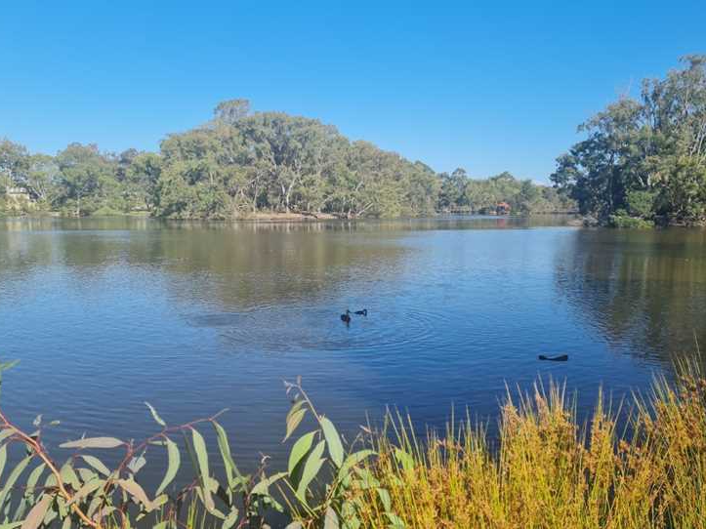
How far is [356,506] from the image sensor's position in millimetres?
2899

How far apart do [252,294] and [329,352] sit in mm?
7185

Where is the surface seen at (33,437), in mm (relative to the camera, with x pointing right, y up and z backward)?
(-1564, -850, -2852)

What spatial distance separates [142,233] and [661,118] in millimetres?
50331

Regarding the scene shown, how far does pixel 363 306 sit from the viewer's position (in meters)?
15.5

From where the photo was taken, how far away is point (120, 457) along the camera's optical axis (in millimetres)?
6779

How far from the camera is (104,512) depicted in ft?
8.84

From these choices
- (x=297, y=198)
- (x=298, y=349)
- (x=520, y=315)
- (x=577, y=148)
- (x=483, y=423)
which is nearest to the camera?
(x=483, y=423)

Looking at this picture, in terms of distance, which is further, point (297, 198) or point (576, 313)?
point (297, 198)

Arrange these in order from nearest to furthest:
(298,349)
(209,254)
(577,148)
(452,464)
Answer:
(452,464), (298,349), (209,254), (577,148)

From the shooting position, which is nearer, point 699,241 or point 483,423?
point 483,423

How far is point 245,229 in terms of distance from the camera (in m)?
53.4

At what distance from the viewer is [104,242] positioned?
37.5m

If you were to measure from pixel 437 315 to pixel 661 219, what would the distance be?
4765cm

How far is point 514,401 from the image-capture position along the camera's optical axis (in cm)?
813

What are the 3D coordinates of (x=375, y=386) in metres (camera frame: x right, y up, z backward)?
(0.36, -1.95, -9.04)

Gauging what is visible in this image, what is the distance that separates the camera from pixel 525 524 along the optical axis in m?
2.93

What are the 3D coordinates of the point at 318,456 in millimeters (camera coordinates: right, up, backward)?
(-153, -866, -2561)

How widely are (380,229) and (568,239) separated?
1928 cm

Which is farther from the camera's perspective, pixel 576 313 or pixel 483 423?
pixel 576 313

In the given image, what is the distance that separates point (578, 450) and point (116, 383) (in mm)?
7816

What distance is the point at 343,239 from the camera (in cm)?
4124

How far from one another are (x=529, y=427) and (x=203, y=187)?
70.6 metres
